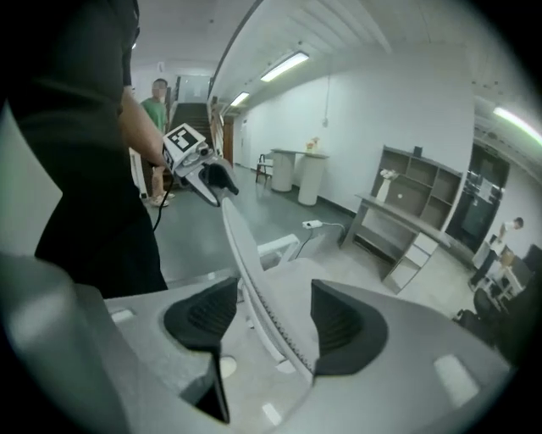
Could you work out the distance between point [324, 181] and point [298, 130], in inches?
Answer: 47.4 inches.
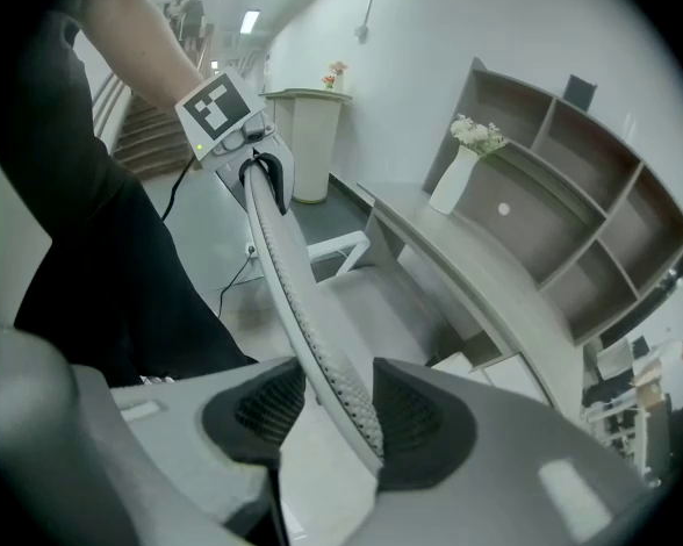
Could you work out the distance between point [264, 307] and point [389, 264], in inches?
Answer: 29.2 inches.
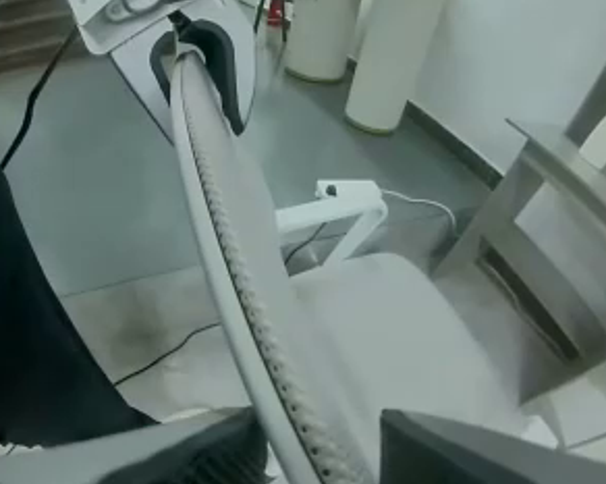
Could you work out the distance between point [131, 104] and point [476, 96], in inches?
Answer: 67.4 inches.
